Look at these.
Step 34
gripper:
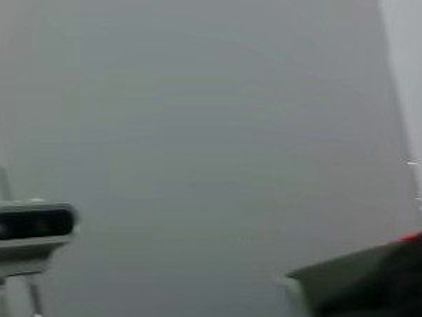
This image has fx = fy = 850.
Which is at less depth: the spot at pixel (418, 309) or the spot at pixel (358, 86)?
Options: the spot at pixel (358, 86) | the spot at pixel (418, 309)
the spot at pixel (418, 309)
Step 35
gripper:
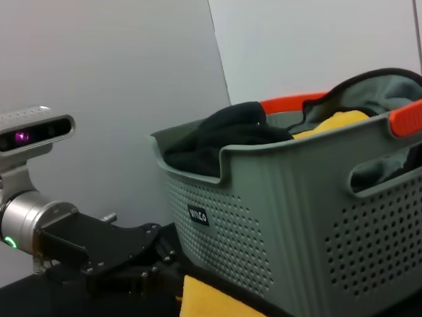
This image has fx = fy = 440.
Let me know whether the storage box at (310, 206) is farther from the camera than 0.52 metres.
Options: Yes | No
No
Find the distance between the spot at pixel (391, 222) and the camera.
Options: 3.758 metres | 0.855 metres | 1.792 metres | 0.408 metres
0.408 metres
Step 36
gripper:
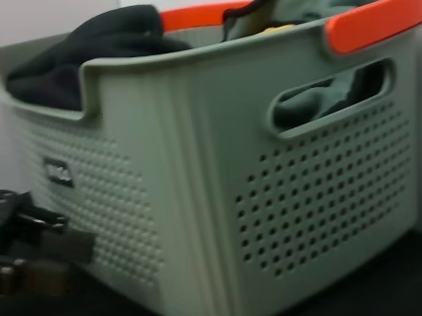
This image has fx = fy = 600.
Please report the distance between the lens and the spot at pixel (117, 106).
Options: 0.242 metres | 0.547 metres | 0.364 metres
0.364 metres
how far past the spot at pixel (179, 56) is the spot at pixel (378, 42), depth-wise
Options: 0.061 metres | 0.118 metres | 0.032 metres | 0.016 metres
0.061 metres
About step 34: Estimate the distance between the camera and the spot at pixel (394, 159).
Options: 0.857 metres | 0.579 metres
0.857 metres
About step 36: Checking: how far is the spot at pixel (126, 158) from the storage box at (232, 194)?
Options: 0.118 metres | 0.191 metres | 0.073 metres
0.073 metres
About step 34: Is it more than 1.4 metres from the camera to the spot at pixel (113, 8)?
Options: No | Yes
No
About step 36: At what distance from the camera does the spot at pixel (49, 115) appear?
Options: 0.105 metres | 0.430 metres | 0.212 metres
0.430 metres
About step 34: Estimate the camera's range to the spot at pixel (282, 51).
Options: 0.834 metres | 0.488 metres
0.834 metres
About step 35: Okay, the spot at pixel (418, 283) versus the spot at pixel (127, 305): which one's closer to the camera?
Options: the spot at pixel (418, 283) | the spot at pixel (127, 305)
the spot at pixel (418, 283)
